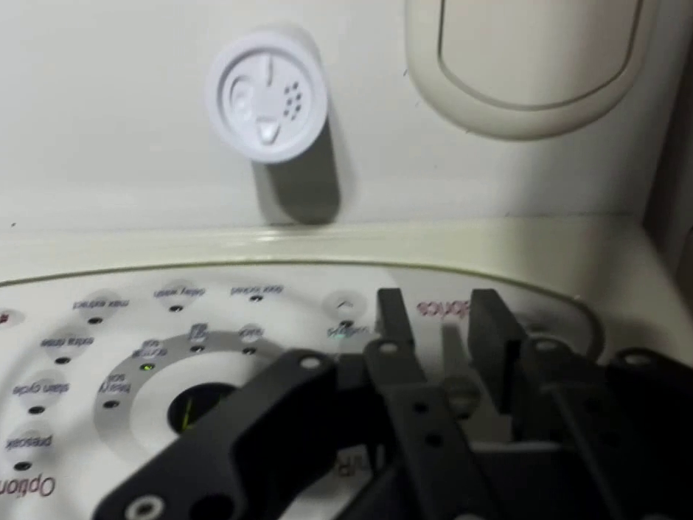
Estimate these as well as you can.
Checking: how far is the point at column 528, row 282 from the point at column 136, row 161? Answer in centimetres. Return JSON.
=> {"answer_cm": 20.5}
Hey, which is nearer the camera, the point at column 127, row 324 or the point at column 18, row 443? Return JSON.
=> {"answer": "point at column 18, row 443"}
Checking: how far is the point at column 567, row 80 from my camera right now? Answer in centimetres. Return JSON.
=> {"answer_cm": 26.0}
I'd like the distance from the camera to the point at column 153, row 86. Answer in centimetres. Return JSON.
=> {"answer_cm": 25.5}
depth of the point at column 136, row 161
Answer in centimetres. Return JSON.
=> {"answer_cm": 27.0}
Along the viewing direction, how far away is the point at column 399, row 57? Answer in centimetres. Return JSON.
=> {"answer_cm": 25.8}
Tell me how far into the scene the point at column 528, row 282 sits, measured from the camera. Answer in centimetres. Return JSON.
=> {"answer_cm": 27.2}
